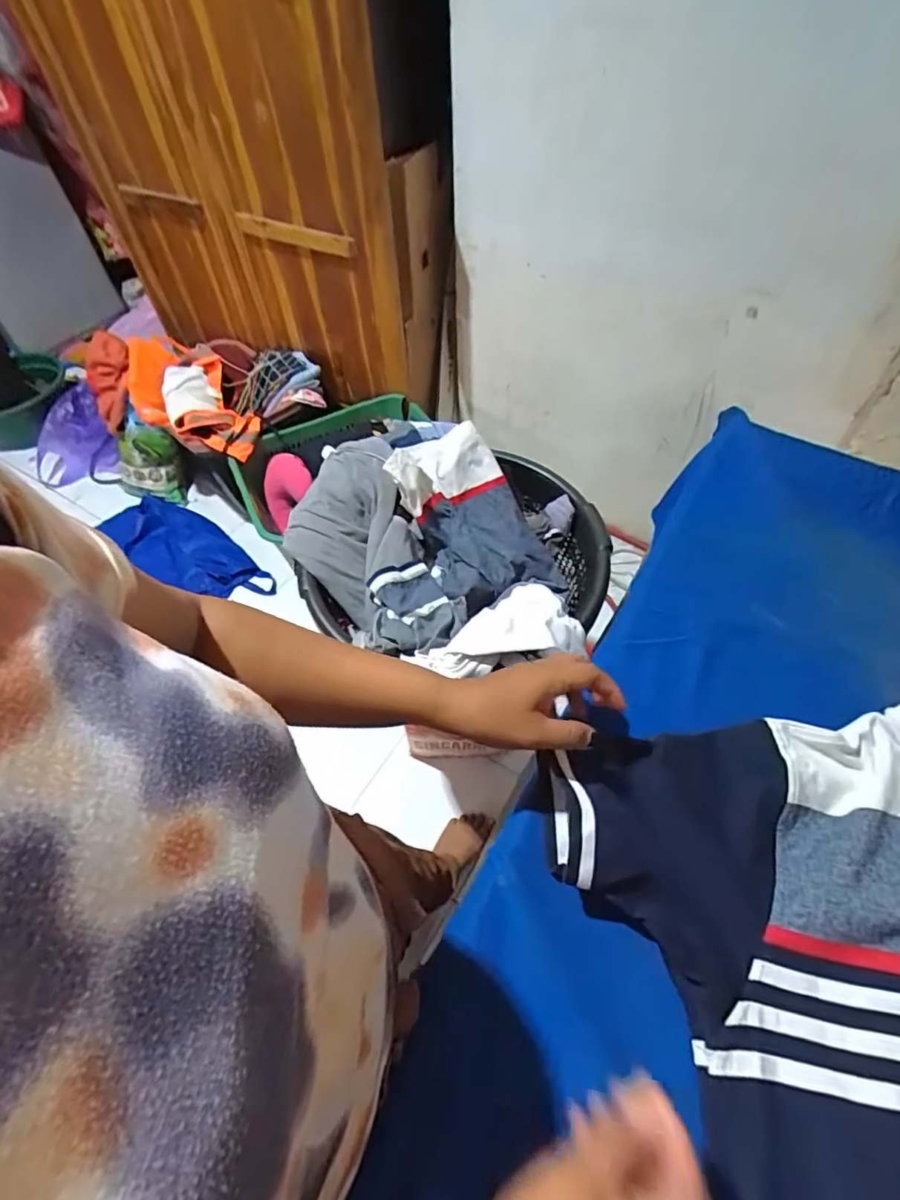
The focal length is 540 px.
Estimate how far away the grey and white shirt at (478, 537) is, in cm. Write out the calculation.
Opposite edges: (397, 446), (465, 626)
True size ≈ 30.9 cm
Apparent size = √((465 - 397)² + (626 - 446)²) = 192 px
Depth = focal length × true size / apparent size = 540 × 30.9 / 192 = 86.9 cm
